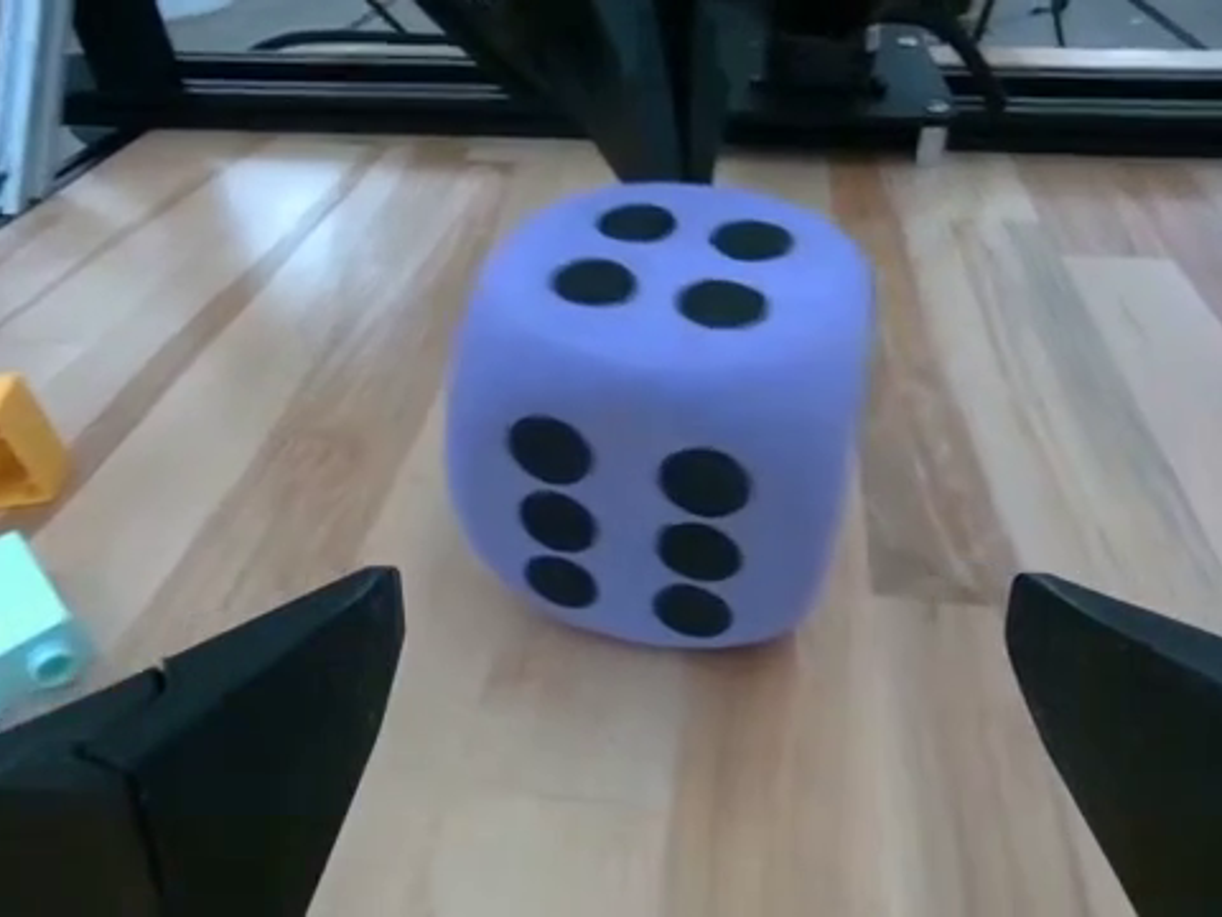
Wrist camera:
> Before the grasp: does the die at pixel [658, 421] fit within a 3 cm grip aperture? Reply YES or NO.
NO
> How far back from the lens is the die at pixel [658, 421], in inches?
About 5.7 in
